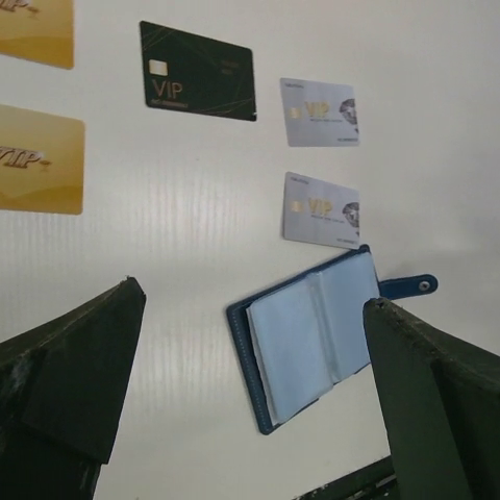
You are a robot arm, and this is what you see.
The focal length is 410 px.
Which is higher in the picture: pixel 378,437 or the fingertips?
The fingertips.
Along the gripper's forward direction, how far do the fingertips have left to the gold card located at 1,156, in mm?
91 millimetres.
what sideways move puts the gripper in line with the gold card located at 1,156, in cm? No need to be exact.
13 centimetres to the left.
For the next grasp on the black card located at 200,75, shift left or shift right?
Left.
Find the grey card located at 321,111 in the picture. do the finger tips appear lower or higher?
Lower.
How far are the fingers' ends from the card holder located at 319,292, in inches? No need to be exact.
7 inches.
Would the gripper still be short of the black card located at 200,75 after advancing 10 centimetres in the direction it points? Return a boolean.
True
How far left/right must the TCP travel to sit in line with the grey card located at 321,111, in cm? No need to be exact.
5 centimetres to the right.
